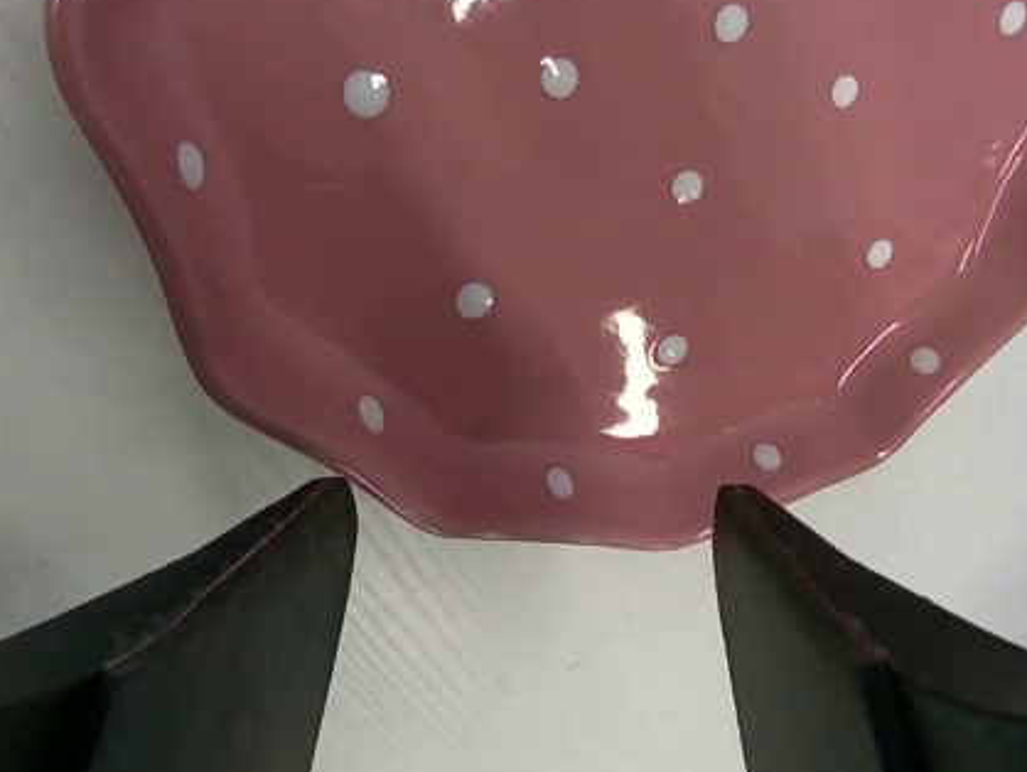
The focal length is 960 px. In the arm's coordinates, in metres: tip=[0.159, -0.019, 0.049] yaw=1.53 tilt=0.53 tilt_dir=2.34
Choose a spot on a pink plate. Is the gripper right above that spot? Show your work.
Pink plate: at (593, 153)
Where the gripper would land: (471, 397)
Error right in the image ≈ 0.023 m
Error up in the image ≈ 0.043 m
Image right, in the arm's axes = (cos(yaw), sin(yaw)) = (cos(1.53), sin(1.53)) = (0.041, 0.999)
Image up, in the arm's axes = (-sin(yaw), cos(yaw)) = (-0.999, 0.041)
Move = error right · image right + error up · image up = 0.023 · (0.041, 0.999) + 0.043 · (-0.999, 0.041) = (-0.042, 0.025) m
New position = tip + move = (0.159, -0.019) + (-0.042, 0.025) = (0.117, 0.006) m
Distance to move = √((-0.042)² + 0.025²) = 0.049 m
Lined up (within 0.02 m)? 0.049 ≥ 0.02, so no
